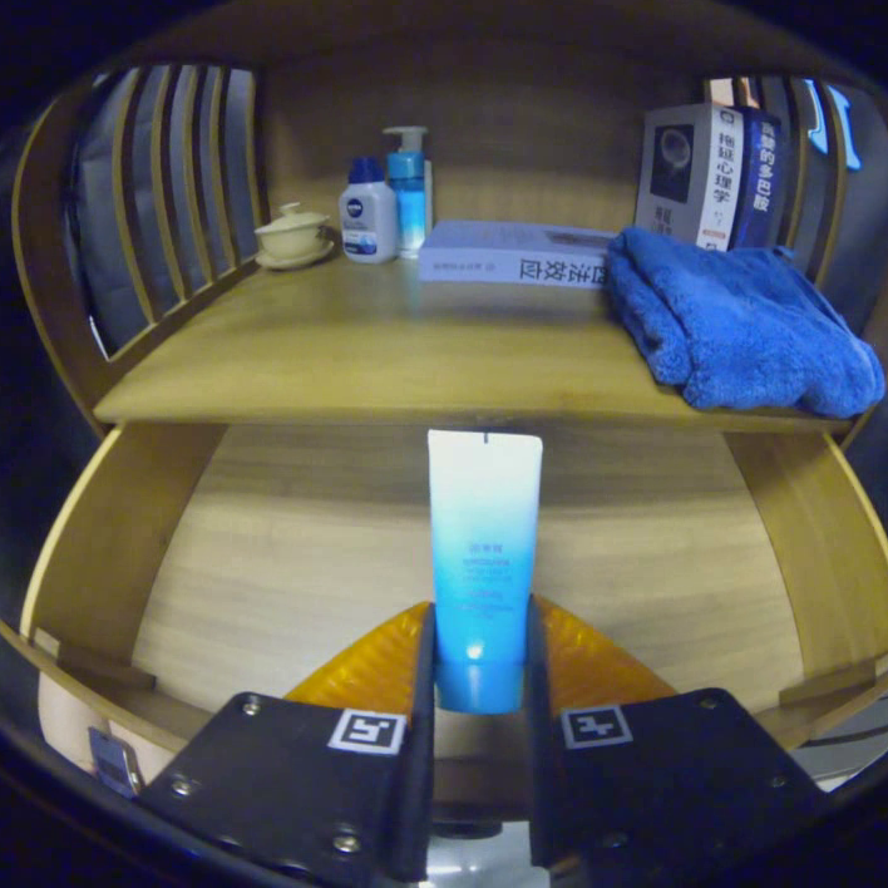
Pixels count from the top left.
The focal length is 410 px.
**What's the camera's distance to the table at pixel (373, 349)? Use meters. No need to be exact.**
Estimated at 0.23 meters.

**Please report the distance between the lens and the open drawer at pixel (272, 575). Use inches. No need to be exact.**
Approximately 10 inches.

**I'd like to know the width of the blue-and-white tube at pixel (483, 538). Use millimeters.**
About 32 millimeters across.

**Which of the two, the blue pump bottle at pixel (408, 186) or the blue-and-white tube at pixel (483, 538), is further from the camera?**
The more distant is the blue pump bottle.

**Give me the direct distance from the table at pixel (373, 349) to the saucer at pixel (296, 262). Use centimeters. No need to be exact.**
Best guess: 24 centimeters.

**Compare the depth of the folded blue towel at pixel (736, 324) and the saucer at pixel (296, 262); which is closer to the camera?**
The folded blue towel is nearer.

